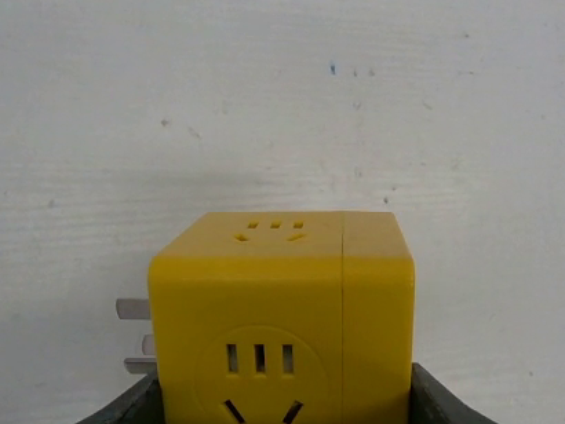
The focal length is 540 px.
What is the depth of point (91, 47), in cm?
21.5
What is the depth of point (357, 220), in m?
0.150
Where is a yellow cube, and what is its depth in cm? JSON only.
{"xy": [281, 311], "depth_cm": 11.4}
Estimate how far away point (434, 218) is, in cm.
25.3
